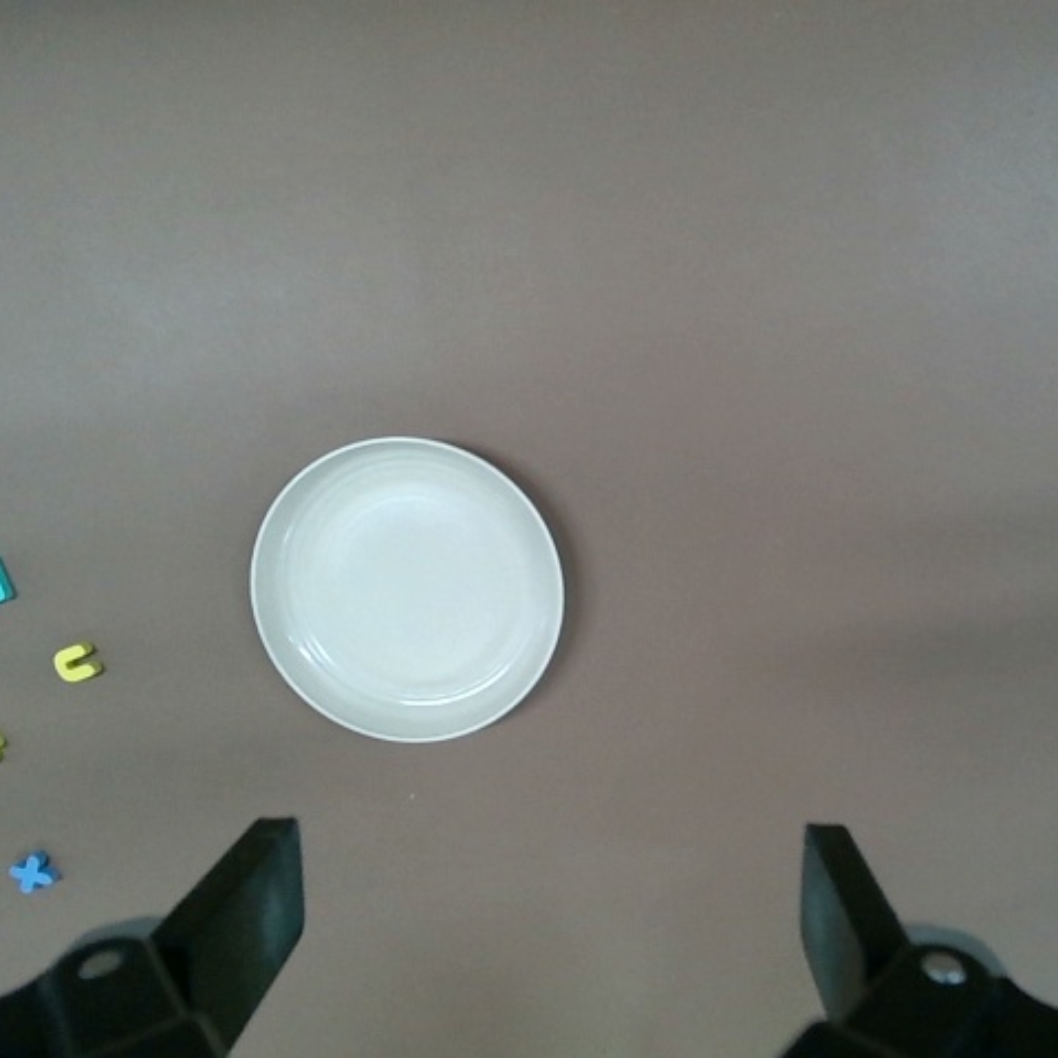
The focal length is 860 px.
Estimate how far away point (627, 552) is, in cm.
55.2
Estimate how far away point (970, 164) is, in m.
0.504
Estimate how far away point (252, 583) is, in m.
0.538
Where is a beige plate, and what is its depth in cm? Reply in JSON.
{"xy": [406, 587], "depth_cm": 55.4}
